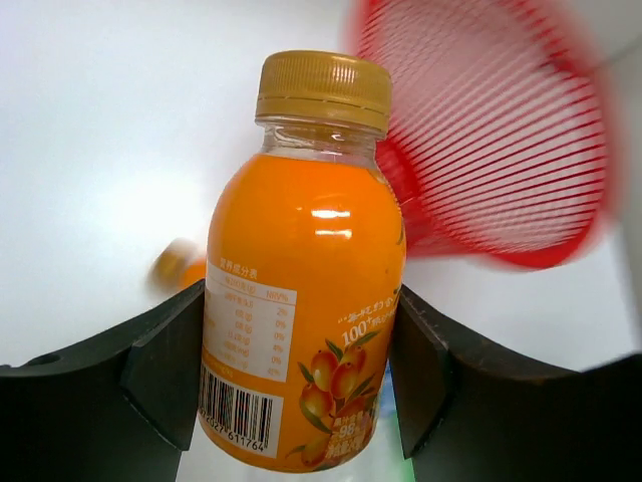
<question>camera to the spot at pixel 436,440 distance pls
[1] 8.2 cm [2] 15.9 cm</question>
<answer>1</answer>
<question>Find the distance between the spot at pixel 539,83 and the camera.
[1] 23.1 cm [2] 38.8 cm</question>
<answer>2</answer>
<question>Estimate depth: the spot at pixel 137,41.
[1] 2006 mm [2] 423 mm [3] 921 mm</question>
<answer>2</answer>
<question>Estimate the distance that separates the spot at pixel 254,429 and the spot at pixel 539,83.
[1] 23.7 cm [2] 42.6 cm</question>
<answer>2</answer>
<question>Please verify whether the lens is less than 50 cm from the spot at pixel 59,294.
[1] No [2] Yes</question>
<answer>2</answer>
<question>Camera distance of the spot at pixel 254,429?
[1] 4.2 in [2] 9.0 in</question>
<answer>1</answer>
